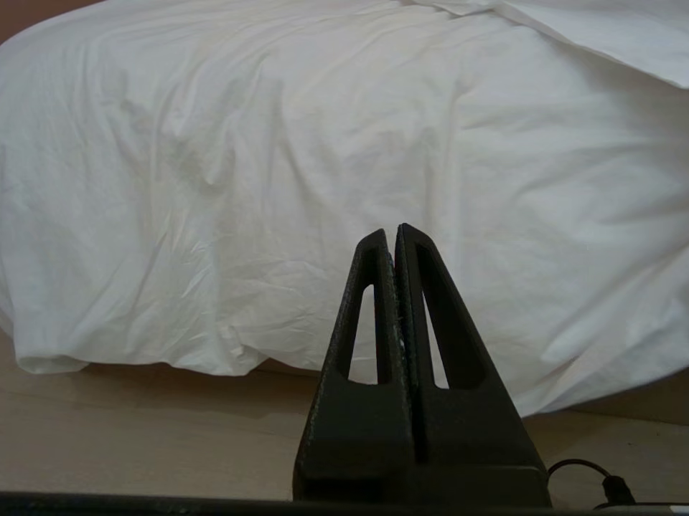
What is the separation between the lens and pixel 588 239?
42.1 centimetres

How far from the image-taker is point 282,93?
51.5cm

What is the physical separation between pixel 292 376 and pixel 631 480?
0.599m

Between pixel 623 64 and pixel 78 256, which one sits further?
pixel 78 256

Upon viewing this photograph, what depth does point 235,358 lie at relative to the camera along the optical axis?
23.77 inches

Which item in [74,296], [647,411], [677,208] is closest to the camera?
[677,208]

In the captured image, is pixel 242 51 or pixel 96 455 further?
pixel 96 455

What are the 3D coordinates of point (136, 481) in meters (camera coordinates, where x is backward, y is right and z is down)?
(-0.774, -0.349, 0.376)

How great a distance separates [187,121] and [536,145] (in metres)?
0.386

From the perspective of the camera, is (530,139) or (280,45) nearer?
(530,139)

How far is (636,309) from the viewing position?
407 mm

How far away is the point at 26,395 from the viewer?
2.990 feet

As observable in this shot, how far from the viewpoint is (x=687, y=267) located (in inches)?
15.61

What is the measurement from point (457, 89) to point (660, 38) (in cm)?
19.4

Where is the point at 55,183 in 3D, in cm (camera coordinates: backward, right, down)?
(-59.6, -36.9, -9.6)

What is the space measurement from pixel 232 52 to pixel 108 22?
0.246 m

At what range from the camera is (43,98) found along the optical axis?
603 millimetres

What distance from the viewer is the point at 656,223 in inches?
16.16

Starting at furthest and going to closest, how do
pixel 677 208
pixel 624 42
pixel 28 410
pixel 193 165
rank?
pixel 28 410
pixel 193 165
pixel 624 42
pixel 677 208

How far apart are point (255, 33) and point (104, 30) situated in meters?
0.221

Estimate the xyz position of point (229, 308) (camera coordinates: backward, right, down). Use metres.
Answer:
(-0.564, -0.138, 0.061)

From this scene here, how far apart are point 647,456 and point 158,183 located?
2.826 feet

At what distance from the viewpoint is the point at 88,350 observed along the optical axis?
622 millimetres
